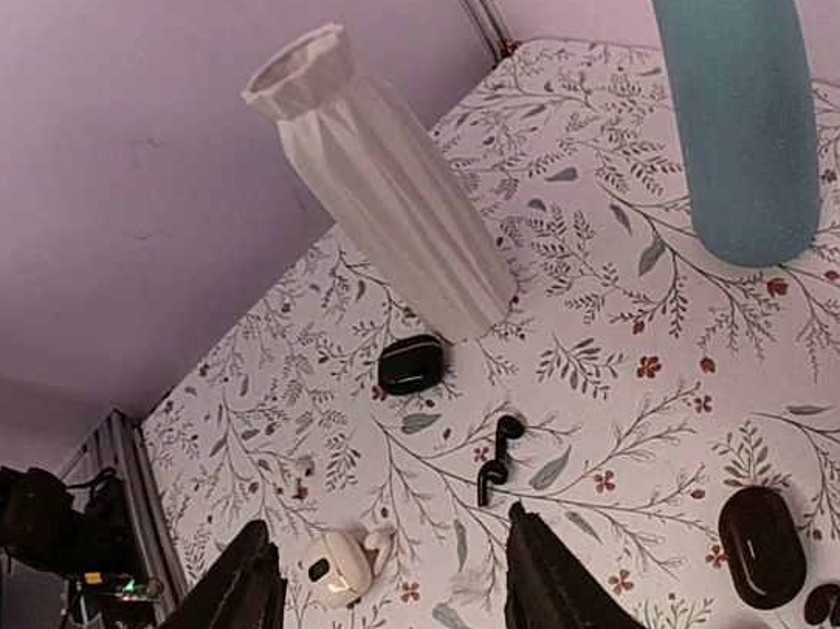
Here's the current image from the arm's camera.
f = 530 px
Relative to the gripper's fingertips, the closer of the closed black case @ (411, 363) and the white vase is the white vase.
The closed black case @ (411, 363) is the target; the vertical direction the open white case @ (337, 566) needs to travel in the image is up.
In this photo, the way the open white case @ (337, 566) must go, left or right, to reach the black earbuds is right.
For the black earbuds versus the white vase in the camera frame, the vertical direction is down.
